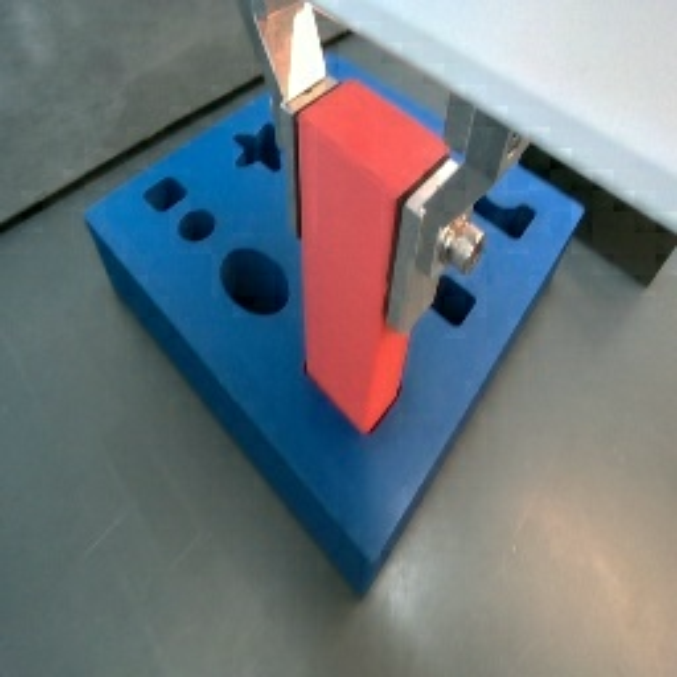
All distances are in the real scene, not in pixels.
point (x=347, y=117)–point (x=564, y=472) distance: 201 mm.
point (x=226, y=591)–point (x=482, y=440) distance: 154 mm.
point (x=583, y=503)–point (x=453, y=271) distance: 120 mm.
